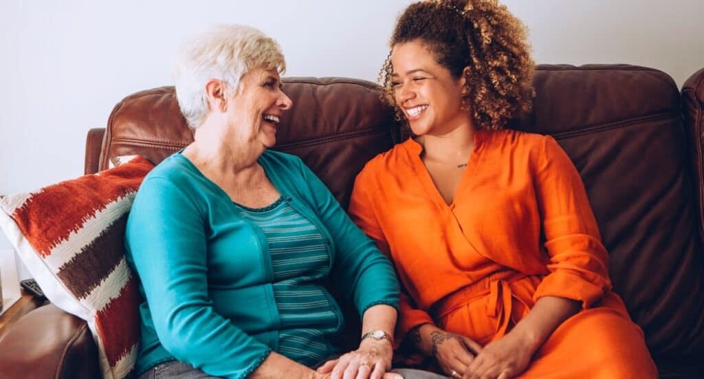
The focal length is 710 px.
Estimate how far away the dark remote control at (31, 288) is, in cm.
207.0
